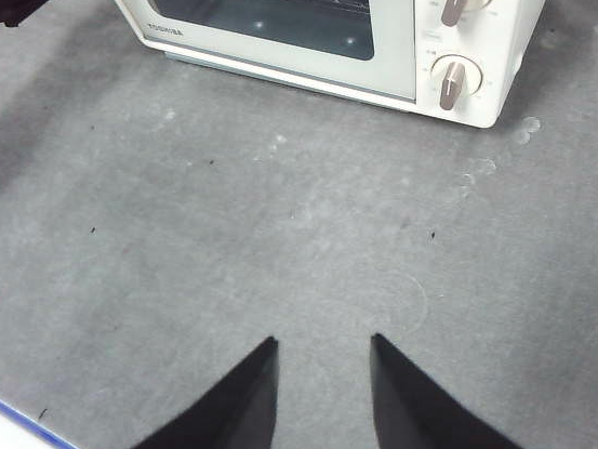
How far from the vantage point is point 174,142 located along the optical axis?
1.581 feet

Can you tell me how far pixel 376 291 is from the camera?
0.368 meters

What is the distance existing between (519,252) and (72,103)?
469mm

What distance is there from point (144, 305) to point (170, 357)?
0.052 metres

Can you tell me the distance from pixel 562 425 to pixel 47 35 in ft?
2.172

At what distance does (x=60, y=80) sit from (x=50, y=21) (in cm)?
11.2

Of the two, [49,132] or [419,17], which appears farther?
[49,132]

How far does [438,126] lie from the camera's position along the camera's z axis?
1.396 feet

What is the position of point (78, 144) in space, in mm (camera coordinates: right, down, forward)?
(-222, -81, 508)

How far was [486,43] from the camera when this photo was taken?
31.2 cm

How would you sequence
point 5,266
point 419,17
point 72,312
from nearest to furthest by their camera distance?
point 419,17
point 72,312
point 5,266

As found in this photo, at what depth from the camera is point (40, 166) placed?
504mm

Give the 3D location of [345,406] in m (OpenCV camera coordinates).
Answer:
(0.032, 0.126, 0.334)

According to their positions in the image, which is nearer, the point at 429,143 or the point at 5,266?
the point at 429,143

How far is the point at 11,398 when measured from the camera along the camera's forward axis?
39.0cm

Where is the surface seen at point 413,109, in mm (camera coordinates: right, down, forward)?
(96, -96, 405)

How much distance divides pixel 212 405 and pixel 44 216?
445 mm

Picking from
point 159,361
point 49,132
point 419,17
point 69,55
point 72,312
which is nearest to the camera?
point 419,17

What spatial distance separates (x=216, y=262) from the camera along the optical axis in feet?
1.342

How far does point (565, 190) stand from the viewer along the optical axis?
1.223 feet

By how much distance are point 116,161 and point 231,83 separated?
0.138 metres

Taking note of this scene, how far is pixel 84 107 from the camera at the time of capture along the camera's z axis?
531 mm

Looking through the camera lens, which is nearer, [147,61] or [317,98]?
[317,98]
